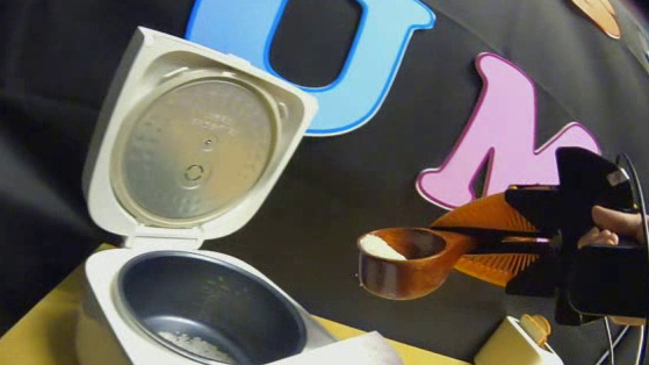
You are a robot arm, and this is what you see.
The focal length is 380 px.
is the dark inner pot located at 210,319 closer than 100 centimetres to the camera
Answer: yes
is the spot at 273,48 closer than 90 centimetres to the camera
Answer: yes
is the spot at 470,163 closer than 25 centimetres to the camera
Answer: no
